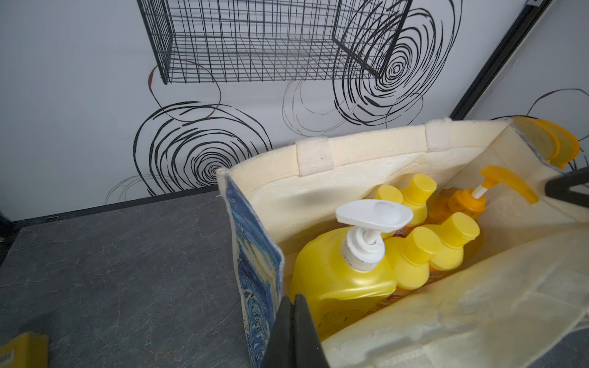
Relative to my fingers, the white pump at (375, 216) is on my right.
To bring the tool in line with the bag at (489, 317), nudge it right.
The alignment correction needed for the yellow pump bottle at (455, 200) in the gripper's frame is 0.207 metres right and 0.045 metres down.
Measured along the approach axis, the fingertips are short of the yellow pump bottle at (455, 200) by 0.164 metres.
